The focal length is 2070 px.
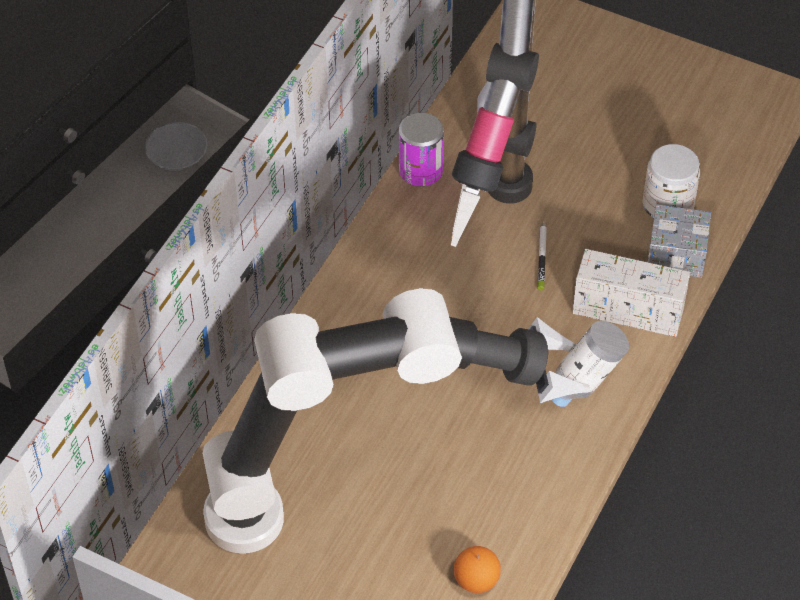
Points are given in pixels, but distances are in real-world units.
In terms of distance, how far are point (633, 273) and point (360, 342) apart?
0.62 metres

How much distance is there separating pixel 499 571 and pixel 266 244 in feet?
2.60

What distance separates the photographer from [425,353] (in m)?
2.80

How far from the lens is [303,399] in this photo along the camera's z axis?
9.096 ft

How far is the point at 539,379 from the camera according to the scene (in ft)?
9.51

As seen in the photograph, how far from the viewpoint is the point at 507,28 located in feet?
9.88

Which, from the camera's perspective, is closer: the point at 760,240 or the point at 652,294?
the point at 652,294

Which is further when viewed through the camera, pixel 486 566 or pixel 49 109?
pixel 49 109

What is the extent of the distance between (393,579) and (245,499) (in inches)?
10.07

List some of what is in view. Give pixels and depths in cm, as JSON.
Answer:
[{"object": "box", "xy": [680, 238], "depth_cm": 330.9}]

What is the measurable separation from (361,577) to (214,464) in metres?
0.28

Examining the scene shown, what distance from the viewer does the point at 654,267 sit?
3.24m

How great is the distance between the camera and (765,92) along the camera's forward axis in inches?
141.27

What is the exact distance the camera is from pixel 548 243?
3.39 m

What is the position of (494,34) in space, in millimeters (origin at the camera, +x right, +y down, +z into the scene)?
(168, -472, 3674)

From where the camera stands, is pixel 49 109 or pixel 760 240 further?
pixel 760 240

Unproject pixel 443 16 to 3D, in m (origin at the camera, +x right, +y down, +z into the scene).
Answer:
(0.082, -0.534, 3.888)

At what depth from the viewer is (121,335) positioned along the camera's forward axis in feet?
10.07
